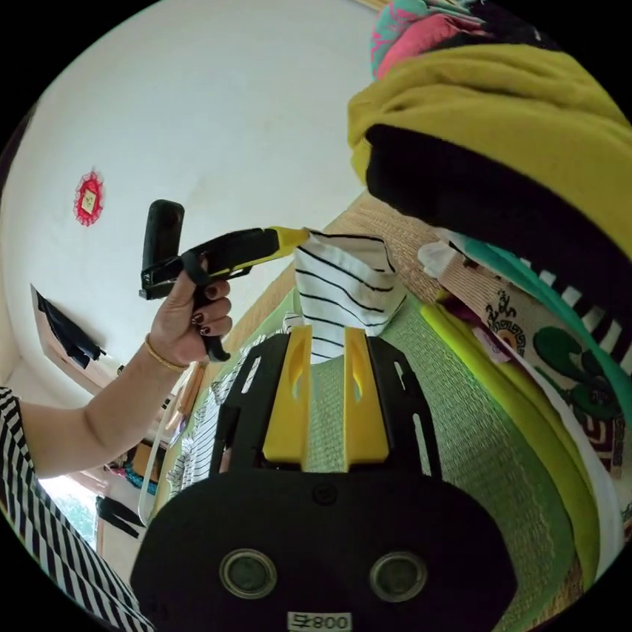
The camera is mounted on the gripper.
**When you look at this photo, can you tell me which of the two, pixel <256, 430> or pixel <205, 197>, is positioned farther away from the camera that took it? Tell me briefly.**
Out of pixel <256, 430> and pixel <205, 197>, the one further from the camera is pixel <205, 197>.

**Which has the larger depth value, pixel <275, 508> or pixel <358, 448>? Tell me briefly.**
Of the two, pixel <275, 508> and pixel <358, 448>, the farther is pixel <358, 448>.

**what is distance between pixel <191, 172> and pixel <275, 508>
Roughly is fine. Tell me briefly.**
The distance separating pixel <191, 172> and pixel <275, 508> is roughly 49 in.

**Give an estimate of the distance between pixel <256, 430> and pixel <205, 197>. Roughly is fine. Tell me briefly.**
The actual distance between pixel <256, 430> and pixel <205, 197> is close to 46 in.

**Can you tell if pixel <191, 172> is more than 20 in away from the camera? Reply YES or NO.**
YES

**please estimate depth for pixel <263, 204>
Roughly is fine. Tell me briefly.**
Pixel <263, 204> appears at a camera distance of 37 in.

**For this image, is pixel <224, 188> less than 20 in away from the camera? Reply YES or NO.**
NO

